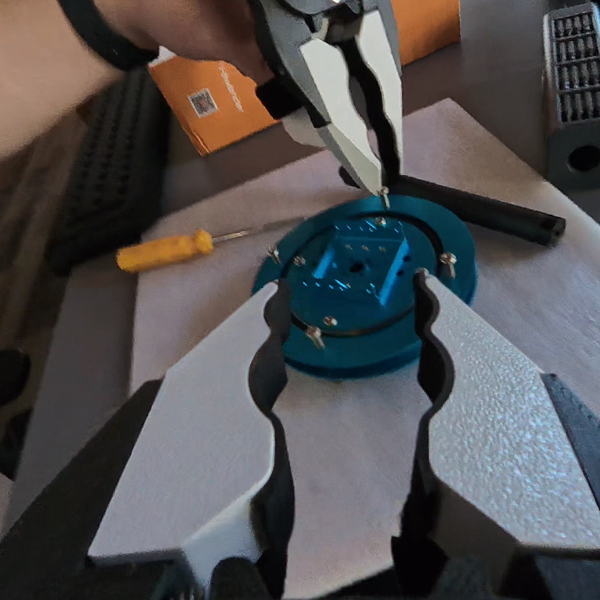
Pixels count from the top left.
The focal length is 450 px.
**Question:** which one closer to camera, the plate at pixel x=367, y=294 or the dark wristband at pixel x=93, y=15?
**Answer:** plate

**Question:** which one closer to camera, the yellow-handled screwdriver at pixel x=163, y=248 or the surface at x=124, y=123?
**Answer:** yellow-handled screwdriver at pixel x=163, y=248

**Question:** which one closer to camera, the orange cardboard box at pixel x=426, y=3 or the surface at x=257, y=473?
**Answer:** surface at x=257, y=473

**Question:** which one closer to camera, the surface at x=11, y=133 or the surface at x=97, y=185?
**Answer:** surface at x=11, y=133

